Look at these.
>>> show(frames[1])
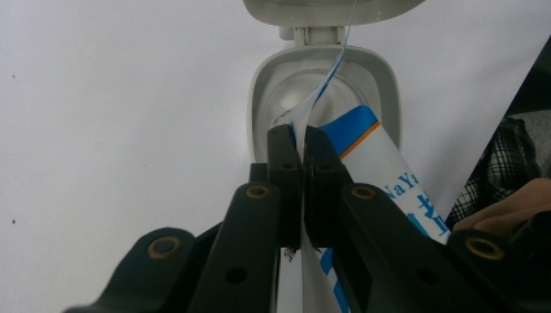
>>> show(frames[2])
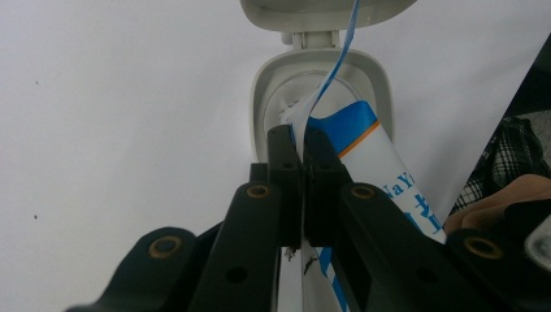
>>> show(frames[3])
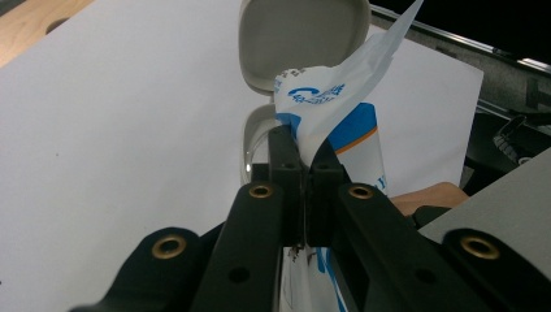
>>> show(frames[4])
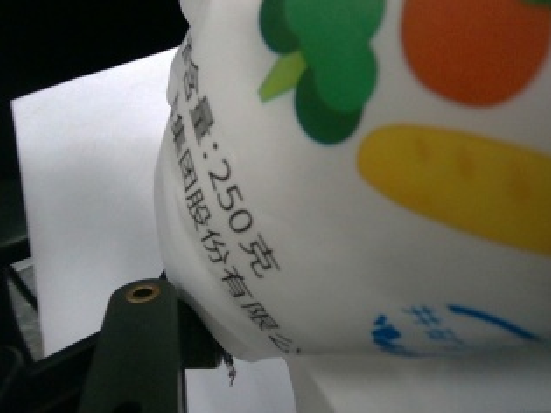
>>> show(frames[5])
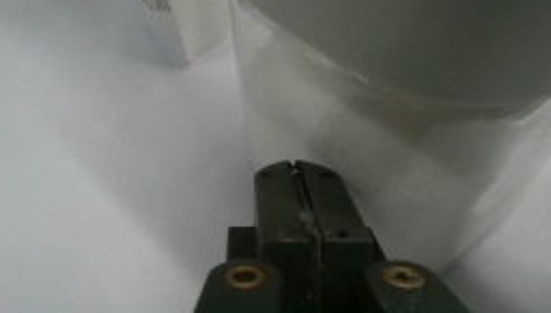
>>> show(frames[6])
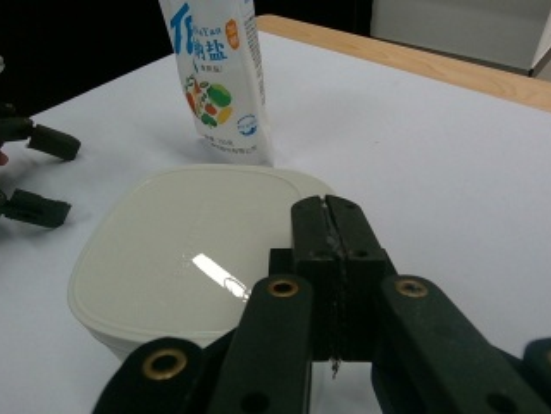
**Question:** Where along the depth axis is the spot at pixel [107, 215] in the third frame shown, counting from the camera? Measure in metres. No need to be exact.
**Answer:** Maybe 0.25 m.

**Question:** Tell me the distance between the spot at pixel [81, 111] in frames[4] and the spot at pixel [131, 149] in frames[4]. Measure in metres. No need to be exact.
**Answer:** Best guess: 0.08 m.

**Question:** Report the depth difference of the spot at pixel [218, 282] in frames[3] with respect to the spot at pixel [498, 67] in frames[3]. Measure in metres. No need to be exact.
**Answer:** That's about -1.27 m.

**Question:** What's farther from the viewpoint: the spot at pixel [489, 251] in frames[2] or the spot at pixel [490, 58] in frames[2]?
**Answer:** It's the spot at pixel [490, 58] in frames[2].

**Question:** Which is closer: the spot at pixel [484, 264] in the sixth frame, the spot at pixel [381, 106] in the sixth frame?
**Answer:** Should be the spot at pixel [484, 264] in the sixth frame.

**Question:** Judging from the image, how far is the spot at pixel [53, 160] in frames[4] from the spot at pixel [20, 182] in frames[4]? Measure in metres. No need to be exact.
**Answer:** My estimate is 0.09 m.

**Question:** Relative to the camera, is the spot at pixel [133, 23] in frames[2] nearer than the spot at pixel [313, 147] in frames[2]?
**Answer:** no

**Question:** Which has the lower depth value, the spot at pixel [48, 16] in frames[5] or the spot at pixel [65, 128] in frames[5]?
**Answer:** It's the spot at pixel [65, 128] in frames[5].

